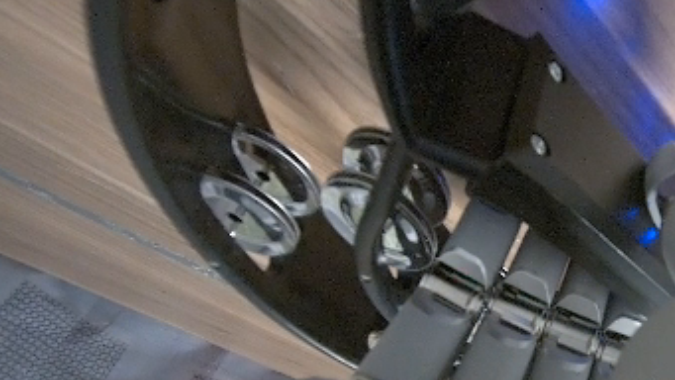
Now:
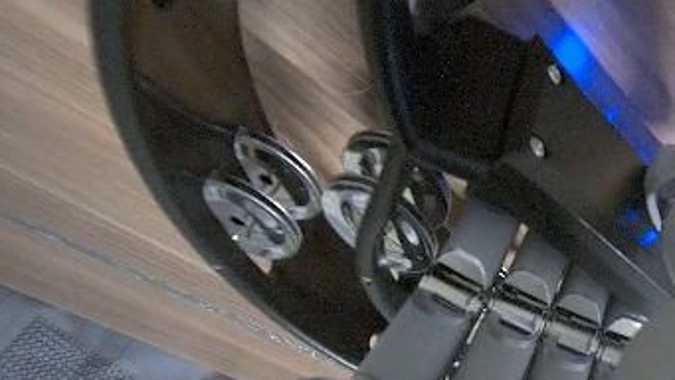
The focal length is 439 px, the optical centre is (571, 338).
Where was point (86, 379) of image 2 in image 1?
[75, 346]
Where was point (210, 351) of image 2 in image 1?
[203, 320]
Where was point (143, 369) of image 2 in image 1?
[135, 337]
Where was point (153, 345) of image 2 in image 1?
[144, 314]
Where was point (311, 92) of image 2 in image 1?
[316, 34]
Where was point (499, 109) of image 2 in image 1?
moved
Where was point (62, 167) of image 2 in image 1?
[56, 117]
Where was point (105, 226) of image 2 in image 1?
[100, 182]
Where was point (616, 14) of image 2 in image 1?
out of view
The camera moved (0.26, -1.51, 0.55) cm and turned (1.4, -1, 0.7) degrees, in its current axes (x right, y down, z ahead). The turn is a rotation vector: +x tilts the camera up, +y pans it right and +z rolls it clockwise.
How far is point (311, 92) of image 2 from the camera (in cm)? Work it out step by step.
In image 1: (316, 34)
Lens distortion: small, but non-square pixels can throw off triangulation
Depth ≈ 16.2 cm
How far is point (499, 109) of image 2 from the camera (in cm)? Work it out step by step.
In image 1: it moved, so can't triangulate
Depth ≈ 10.2 cm
